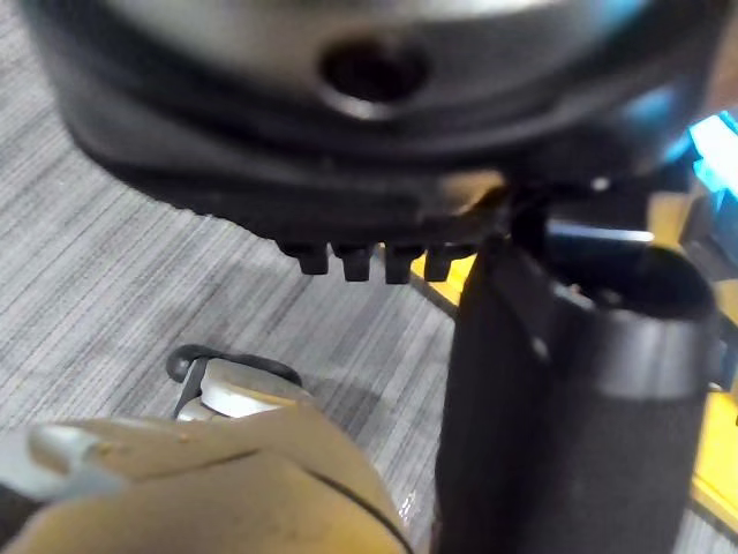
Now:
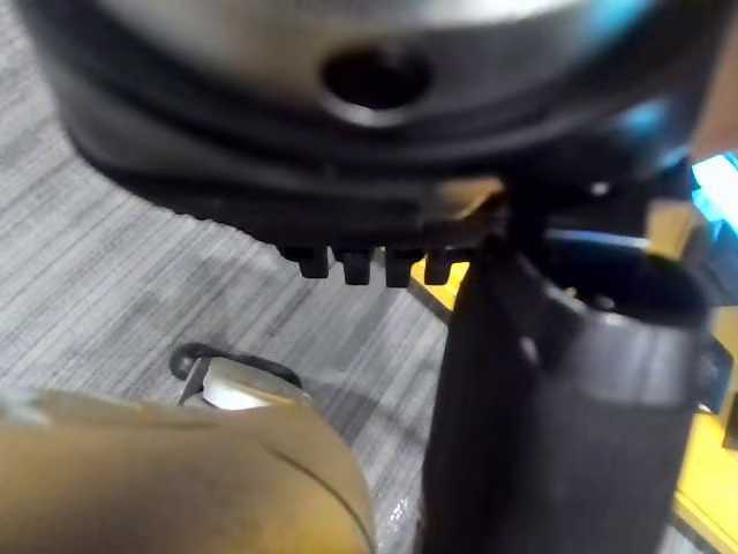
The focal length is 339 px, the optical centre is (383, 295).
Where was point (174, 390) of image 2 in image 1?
[172, 394]
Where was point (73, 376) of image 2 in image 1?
[71, 384]
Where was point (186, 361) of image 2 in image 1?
[182, 363]
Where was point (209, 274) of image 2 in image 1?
[200, 274]
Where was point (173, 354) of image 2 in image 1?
[170, 357]
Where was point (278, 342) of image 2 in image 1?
[275, 339]
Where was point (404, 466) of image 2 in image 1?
[410, 460]
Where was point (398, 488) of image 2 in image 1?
[405, 482]
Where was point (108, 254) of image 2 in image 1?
[98, 259]
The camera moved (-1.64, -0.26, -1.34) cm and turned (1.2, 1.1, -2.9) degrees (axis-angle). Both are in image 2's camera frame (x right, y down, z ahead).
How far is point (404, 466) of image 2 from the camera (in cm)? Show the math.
Same point in image 1: (410, 460)
Lens distortion: small
With the camera's turn undone = (410, 460) rotated by (-1.2, -1.1, 2.9) degrees = (395, 470)
Disparity in x = 395 - 404 = -9 px, too small to triangulate
Depth by eye ~ 62.5 cm
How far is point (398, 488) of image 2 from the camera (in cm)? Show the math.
Same point in image 1: (405, 482)
Lens distortion: small
With the camera's turn undone = (405, 482) rotated by (-1.2, -1.1, 2.9) degrees = (389, 492)
Disparity in x = 389 - 398 = -9 px, too small to triangulate
Depth by eye ~ 61.7 cm
